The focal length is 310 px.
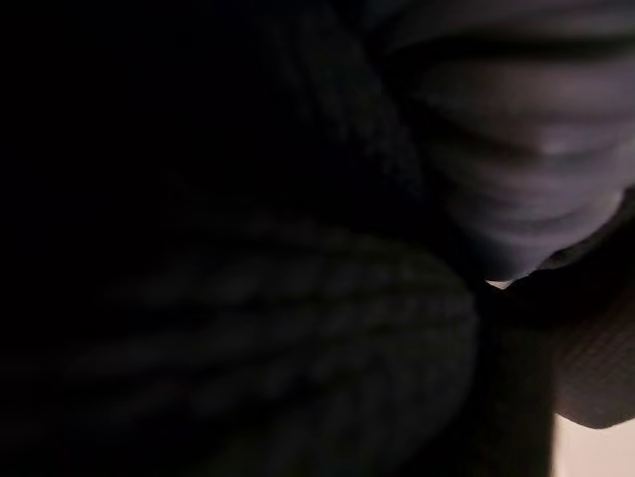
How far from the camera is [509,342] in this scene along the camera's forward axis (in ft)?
0.225

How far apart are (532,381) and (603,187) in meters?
0.040

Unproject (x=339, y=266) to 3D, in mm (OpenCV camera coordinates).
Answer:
(3, 2, 60)

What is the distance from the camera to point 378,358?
0.199 ft

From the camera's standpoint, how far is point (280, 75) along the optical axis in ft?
0.161

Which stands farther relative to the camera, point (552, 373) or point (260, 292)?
point (552, 373)

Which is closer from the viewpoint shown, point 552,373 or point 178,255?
point 178,255

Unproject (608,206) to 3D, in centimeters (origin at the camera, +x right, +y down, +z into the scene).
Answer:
(5.6, -1.0, 6.1)

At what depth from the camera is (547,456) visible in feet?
0.246

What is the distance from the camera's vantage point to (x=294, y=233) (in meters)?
0.053

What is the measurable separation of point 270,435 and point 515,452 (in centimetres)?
6.1

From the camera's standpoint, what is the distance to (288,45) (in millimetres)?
50

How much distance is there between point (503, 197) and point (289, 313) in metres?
0.044

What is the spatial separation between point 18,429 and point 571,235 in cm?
9.1

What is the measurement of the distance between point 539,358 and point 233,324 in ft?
0.223

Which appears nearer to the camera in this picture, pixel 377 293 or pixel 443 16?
pixel 443 16

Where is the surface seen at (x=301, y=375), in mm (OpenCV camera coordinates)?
(-4, 19, 50)

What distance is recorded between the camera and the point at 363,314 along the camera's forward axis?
62 millimetres

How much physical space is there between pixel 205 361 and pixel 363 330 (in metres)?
0.030

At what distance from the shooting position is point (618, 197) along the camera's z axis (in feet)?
0.208

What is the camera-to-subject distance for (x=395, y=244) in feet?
0.167
